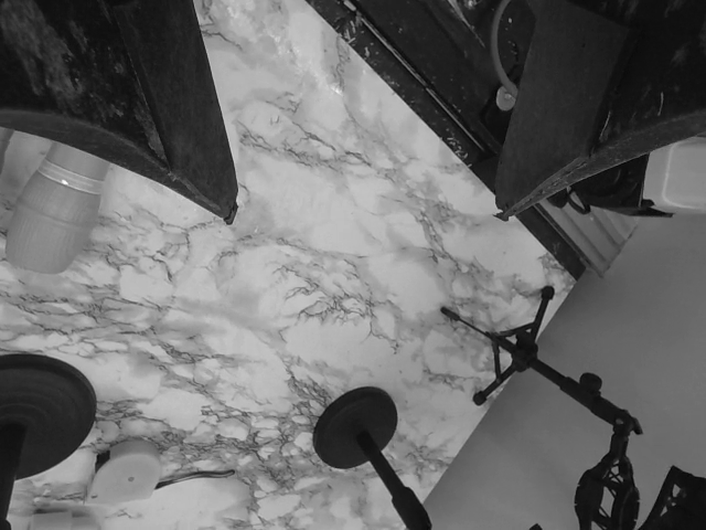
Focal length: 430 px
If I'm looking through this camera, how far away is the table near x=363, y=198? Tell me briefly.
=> It's about 16.5 in away.
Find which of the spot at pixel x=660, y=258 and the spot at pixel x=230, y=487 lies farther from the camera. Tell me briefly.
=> Looks like the spot at pixel x=660, y=258.
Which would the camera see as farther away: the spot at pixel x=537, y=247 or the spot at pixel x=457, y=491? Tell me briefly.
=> It would be the spot at pixel x=457, y=491.
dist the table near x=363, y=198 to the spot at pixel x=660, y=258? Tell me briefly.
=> Close to 19.5 in.
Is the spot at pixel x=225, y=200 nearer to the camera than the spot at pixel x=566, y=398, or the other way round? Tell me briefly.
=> I'd say the spot at pixel x=225, y=200.
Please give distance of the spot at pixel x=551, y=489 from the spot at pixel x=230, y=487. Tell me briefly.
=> About 17.3 in, straight-line.
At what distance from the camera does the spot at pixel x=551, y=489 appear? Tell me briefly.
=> Looks like 23.6 in.
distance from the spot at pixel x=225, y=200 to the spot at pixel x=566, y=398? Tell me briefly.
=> Around 25.7 in.
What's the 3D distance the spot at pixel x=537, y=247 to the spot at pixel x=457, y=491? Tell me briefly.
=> My estimate is 16.2 in.
